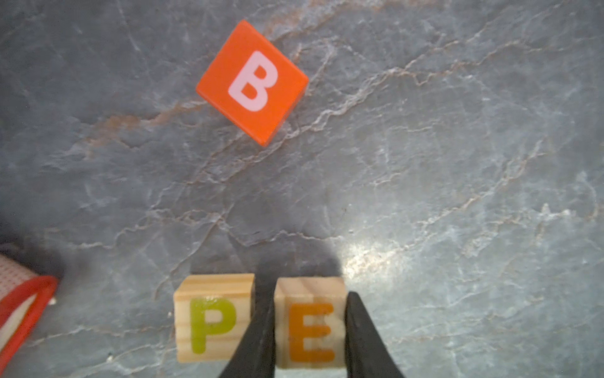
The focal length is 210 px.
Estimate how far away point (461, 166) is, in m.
0.103
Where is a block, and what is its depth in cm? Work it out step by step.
Position in the image: (252, 84)
Edge pixels: (226, 116), (279, 51)
Apparent span = √((279 − 226)² + (116 − 51)²) = 84 px
True span ≈ 2.9 cm
Distance = focal length × true span ÷ apparent span = 210 × 2.9 ÷ 84 = 7.2 cm
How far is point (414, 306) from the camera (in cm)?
11.0
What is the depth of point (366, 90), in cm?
9.4
